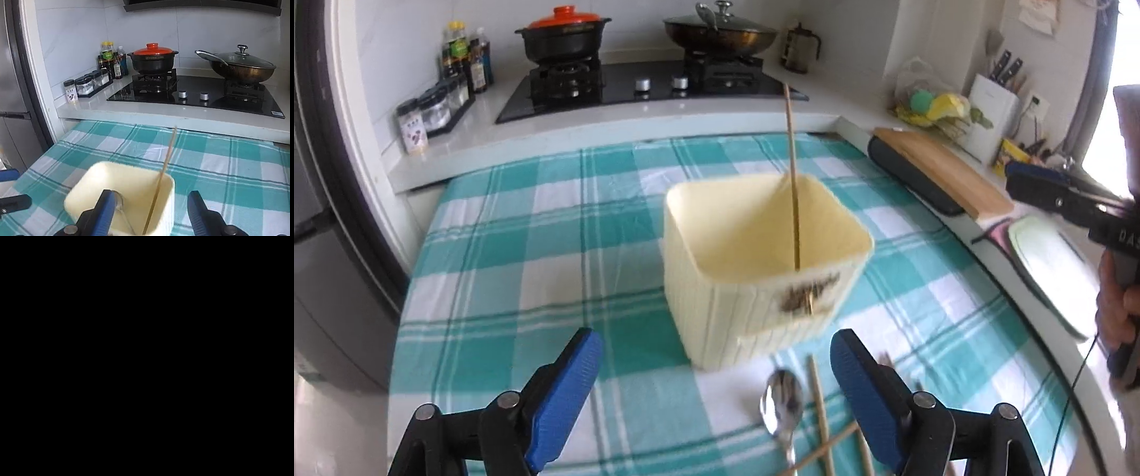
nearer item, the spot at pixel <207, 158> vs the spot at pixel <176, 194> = spot at pixel <176, 194>
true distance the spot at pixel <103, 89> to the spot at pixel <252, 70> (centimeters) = 74.4
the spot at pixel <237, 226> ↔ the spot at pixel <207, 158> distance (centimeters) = 22.8
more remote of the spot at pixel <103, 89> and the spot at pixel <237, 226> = spot at pixel <103, 89>
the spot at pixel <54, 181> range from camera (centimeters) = 48.0
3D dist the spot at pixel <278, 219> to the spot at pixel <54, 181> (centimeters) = 60.4
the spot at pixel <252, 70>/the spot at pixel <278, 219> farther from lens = spot at pixel <252, 70>
